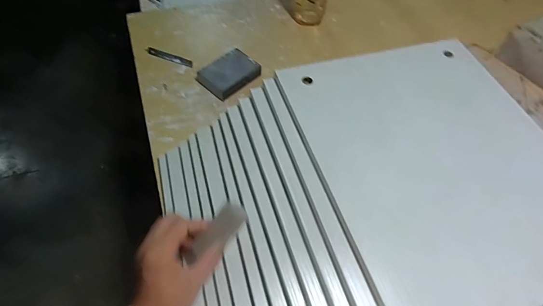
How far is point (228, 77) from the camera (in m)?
0.60
